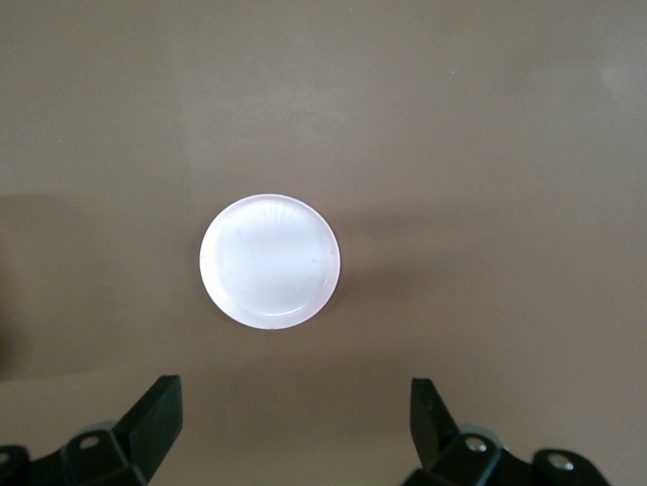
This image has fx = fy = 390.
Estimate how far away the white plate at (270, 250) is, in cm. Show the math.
True size ≈ 18.4 cm
Opposite edges: (200, 261), (339, 261)
Size in the image = 339 - 200 = 139 px
Depth = focal length · true size / size in the image = 390 · 18.4 / 139 = 51.6 cm
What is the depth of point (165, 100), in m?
0.49
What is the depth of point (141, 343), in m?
0.55
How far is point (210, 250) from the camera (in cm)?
52.0
